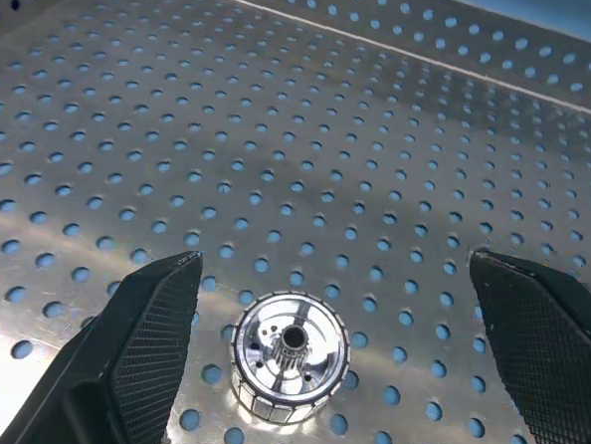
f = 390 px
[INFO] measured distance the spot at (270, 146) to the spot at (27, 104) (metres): 0.166
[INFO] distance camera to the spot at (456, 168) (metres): 0.294
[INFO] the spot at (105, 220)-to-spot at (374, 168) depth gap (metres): 0.058
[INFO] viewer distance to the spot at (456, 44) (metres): 0.356
